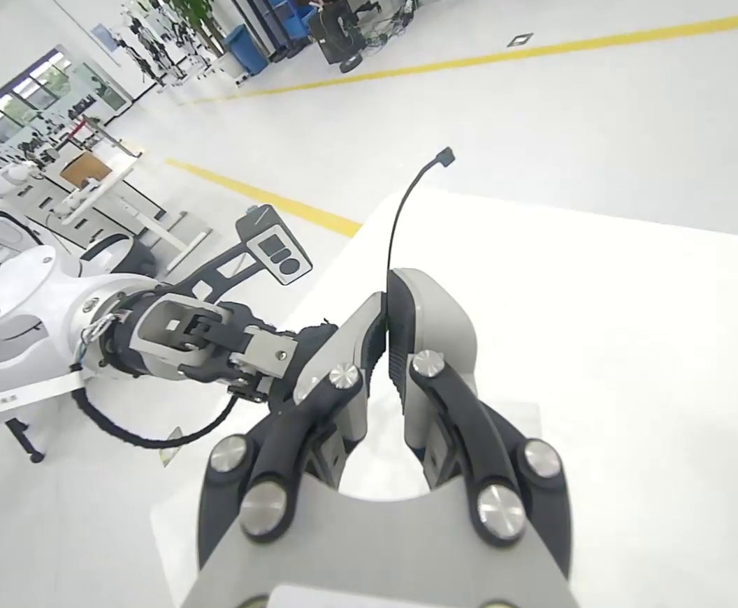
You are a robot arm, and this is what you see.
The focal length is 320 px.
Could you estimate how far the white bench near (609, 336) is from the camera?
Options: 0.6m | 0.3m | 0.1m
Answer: 0.3m
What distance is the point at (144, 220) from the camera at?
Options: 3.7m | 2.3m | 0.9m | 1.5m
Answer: 2.3m
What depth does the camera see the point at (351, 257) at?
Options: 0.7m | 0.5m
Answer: 0.5m
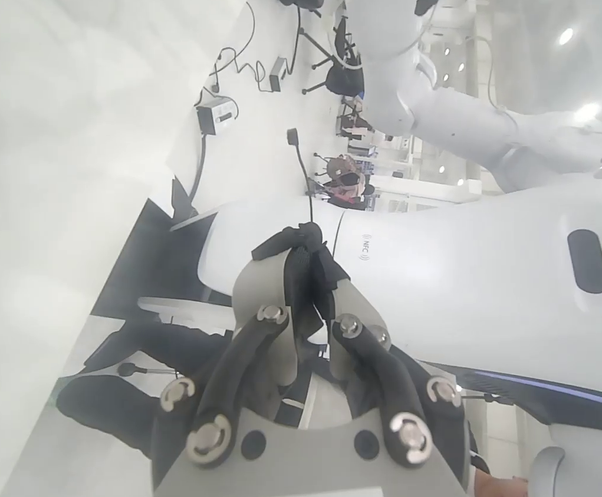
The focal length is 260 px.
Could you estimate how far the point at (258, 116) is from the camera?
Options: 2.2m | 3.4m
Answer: 2.2m
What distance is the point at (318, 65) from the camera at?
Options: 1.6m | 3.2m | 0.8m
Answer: 3.2m
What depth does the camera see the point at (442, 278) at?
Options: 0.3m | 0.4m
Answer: 0.3m
